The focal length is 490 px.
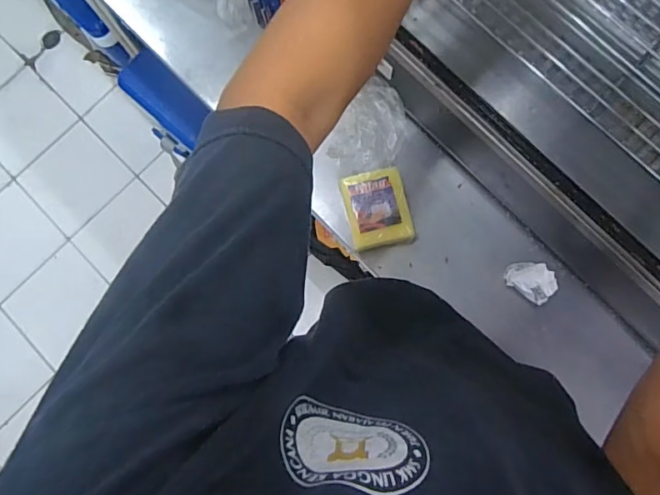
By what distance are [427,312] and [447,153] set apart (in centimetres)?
28.7

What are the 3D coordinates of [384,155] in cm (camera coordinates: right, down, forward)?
(7.7, -13.0, 69.8)

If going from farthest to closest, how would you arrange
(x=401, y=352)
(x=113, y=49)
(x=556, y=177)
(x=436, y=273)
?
1. (x=113, y=49)
2. (x=436, y=273)
3. (x=556, y=177)
4. (x=401, y=352)

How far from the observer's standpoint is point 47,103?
168.5cm

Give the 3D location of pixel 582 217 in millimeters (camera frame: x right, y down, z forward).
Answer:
(281, -33, 552)

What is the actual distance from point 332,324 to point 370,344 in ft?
0.106

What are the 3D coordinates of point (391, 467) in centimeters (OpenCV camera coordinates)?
(2.7, 9.7, 21.8)

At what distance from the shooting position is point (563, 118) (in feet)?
1.918

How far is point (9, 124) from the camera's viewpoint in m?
1.694

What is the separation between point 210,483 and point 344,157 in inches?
22.15

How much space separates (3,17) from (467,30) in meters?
1.814

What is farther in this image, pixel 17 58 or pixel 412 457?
pixel 17 58

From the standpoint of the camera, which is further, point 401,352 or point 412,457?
point 401,352

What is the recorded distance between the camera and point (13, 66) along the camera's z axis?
1.716m

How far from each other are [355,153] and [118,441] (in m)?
0.572

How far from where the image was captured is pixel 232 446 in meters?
0.185

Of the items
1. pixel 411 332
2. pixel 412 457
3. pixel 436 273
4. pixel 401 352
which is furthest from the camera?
pixel 436 273

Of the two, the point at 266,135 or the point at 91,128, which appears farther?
the point at 91,128

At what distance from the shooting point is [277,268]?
23.5cm

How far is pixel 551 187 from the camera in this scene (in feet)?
1.829

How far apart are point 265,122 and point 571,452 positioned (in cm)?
30.8

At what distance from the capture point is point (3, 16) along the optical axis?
173.8cm

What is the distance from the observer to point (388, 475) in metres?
0.214
